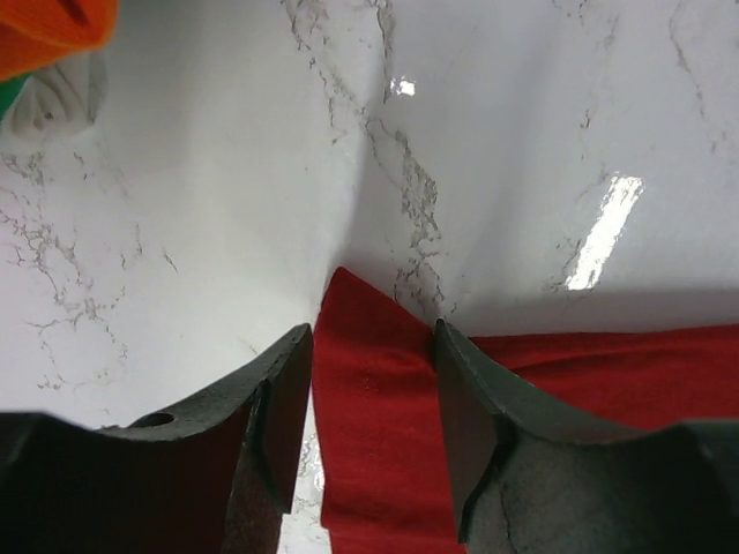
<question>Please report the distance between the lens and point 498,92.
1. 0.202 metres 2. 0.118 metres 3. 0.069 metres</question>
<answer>2</answer>
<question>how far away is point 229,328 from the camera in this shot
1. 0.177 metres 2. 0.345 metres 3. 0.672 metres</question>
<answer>1</answer>
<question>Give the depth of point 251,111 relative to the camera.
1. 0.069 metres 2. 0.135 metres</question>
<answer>2</answer>
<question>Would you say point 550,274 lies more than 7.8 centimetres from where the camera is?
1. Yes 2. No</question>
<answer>1</answer>
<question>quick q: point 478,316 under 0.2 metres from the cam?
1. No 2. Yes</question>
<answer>2</answer>
